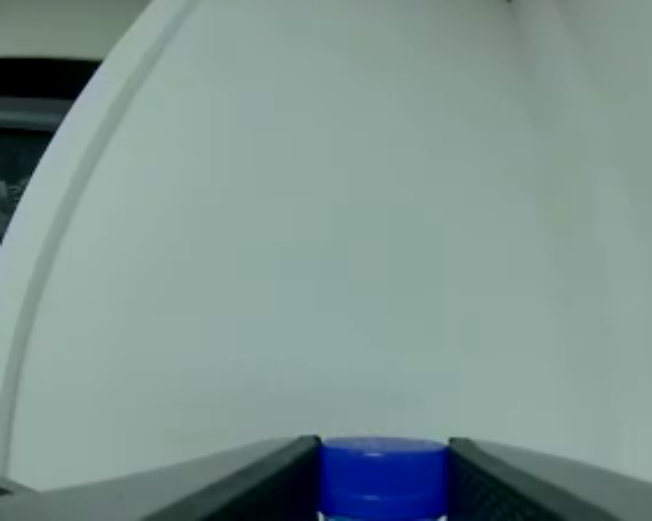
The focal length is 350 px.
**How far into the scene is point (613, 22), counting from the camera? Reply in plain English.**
The camera sees point (613, 22) at a depth of 55.4 cm.

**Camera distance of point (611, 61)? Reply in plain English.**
The photo places point (611, 61) at a depth of 56.2 cm.

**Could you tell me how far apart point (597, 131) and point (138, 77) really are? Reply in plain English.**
The distance separating point (597, 131) and point (138, 77) is roughly 95.3 cm.

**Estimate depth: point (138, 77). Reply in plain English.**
Looking through the camera, point (138, 77) is about 66.6 cm away.

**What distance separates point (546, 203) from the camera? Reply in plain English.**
Judging by eye, point (546, 203) is 66.4 cm from the camera.

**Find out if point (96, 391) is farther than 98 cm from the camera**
No

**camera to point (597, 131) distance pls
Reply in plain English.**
The photo places point (597, 131) at a depth of 56.8 cm.

